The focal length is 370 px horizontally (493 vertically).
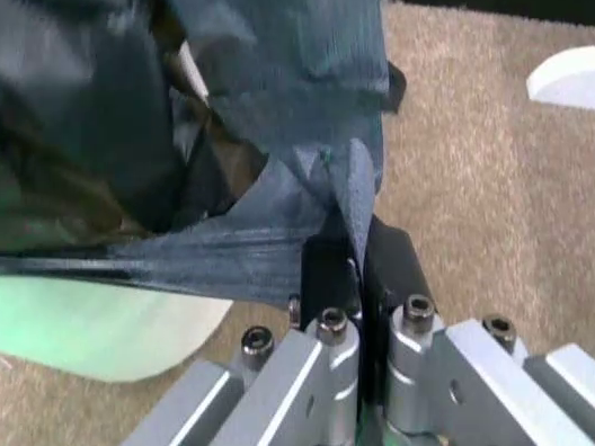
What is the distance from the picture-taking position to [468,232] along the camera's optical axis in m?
0.38

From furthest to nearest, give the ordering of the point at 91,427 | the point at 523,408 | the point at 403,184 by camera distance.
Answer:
1. the point at 403,184
2. the point at 91,427
3. the point at 523,408

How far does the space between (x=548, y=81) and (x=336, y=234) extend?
433mm

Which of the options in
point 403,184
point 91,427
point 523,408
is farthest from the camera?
point 403,184

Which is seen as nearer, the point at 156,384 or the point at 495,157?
the point at 156,384

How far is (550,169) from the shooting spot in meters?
0.40

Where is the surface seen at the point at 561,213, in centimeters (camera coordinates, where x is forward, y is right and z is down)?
(38.5, 28.8, -0.8)

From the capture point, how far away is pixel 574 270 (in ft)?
1.19

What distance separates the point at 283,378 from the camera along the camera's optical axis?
7.4 centimetres

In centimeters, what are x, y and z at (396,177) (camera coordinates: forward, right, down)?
(40.0, 10.9, -3.8)

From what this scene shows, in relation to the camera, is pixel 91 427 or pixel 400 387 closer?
pixel 400 387

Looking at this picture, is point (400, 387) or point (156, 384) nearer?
point (400, 387)

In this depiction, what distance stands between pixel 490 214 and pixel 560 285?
8.4 centimetres

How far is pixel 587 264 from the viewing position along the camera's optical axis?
364mm

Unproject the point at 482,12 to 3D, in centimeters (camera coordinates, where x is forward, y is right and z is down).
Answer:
(49.0, 25.5, -21.7)

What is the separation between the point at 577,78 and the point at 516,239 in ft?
0.57

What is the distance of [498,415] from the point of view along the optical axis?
0.07 m

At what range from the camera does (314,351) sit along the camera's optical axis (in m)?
0.08

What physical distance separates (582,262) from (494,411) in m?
0.39

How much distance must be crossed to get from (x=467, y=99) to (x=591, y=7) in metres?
0.21

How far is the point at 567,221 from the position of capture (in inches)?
15.04

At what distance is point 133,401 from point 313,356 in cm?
28.4

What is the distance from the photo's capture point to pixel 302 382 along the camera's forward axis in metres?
0.07
